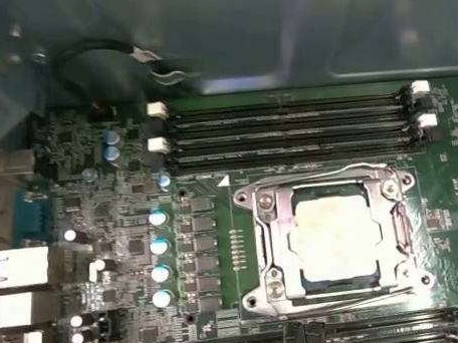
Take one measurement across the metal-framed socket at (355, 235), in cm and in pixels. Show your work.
Real size ≈ 8.5 cm
Endpoints: (256, 249), (410, 228)
Size in the image = sqrt((410 - 256)^2 + (249 - 228)^2) = 155 px
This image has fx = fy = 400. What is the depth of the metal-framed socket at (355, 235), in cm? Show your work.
Depth = focal length * real size / size in the image = 400 * 8.5 / 155 = 21.9 cm
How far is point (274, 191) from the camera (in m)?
0.220
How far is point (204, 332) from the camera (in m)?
0.205
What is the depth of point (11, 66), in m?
0.164
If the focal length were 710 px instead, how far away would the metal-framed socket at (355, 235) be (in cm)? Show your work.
Depth = focal length * real size / size in the image = 710 * 8.5 / 155 = 38.9 cm
